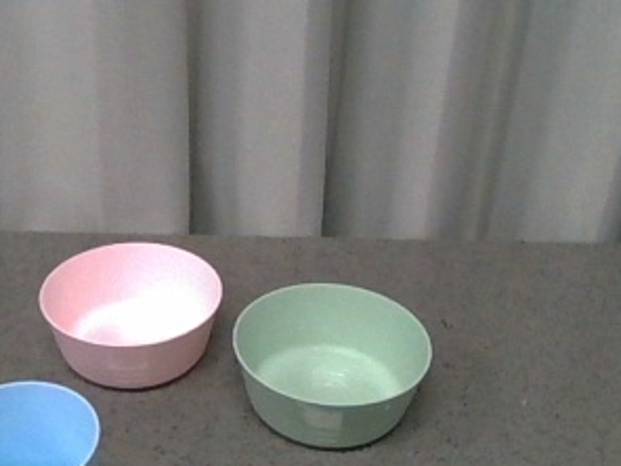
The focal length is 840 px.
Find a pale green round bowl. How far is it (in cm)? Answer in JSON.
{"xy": [332, 359], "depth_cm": 55.0}
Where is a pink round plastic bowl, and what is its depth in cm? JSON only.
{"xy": [129, 311], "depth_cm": 60.1}
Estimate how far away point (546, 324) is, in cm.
60.0
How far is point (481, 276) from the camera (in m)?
0.66
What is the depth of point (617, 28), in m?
0.62
